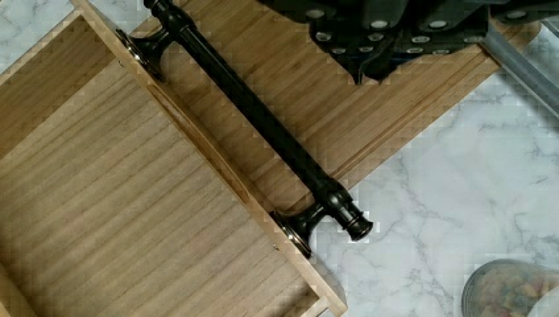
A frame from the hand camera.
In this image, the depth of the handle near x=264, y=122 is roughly 15in.
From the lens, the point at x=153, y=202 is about 18in away.
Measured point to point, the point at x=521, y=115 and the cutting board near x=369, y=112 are 6in apart.
